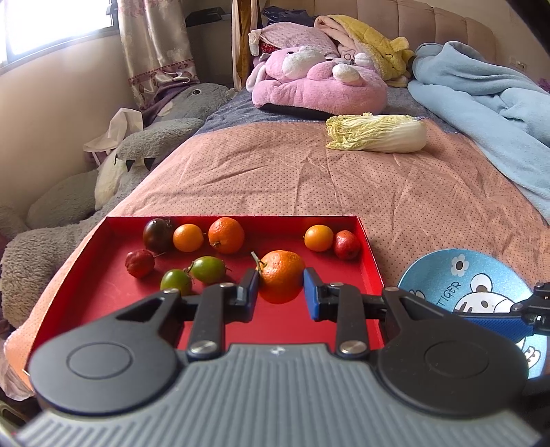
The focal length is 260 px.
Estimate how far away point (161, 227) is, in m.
0.274
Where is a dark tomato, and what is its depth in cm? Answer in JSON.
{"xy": [157, 234], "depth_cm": 26.9}
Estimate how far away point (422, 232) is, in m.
0.300
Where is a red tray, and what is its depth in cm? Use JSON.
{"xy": [103, 292], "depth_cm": 22.9}
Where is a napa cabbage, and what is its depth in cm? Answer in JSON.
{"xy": [376, 138], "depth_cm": 45.1}
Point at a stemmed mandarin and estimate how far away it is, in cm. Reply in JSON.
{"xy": [281, 277], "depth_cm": 14.9}
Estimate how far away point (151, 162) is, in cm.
76.2
